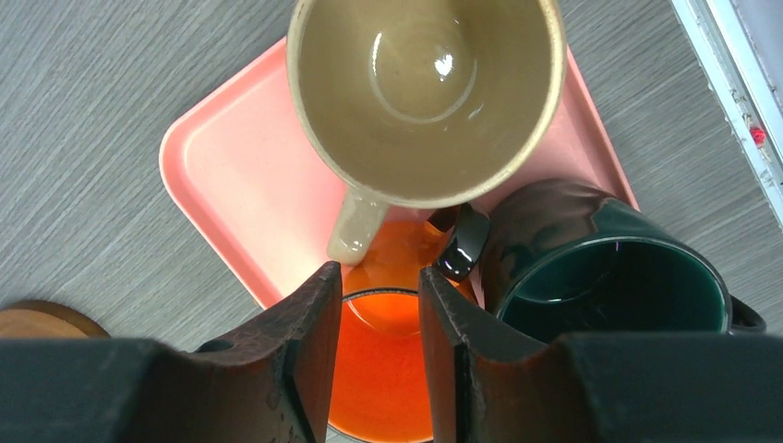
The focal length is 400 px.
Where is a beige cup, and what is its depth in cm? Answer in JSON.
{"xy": [425, 77], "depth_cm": 19.8}
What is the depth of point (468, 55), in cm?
18.9
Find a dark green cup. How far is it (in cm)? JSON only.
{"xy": [585, 269], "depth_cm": 22.8}
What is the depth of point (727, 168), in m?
0.211
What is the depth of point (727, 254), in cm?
22.9
